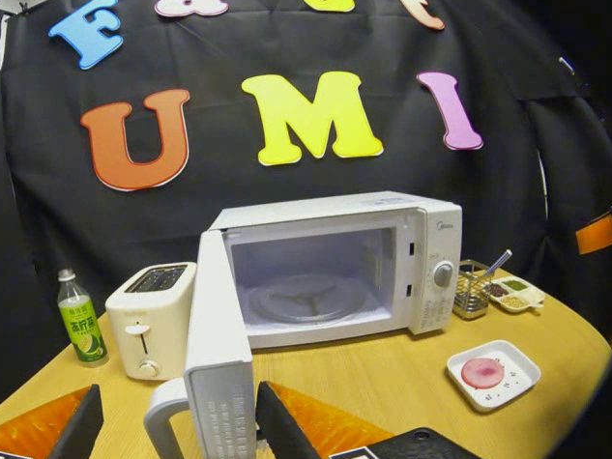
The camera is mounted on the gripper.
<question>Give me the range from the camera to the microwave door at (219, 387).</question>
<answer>about 9.4 centimetres</answer>
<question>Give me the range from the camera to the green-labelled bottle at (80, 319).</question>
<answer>about 37.3 centimetres</answer>
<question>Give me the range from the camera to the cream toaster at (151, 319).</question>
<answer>about 36.3 centimetres</answer>
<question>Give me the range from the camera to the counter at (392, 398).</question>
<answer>about 35.9 centimetres</answer>
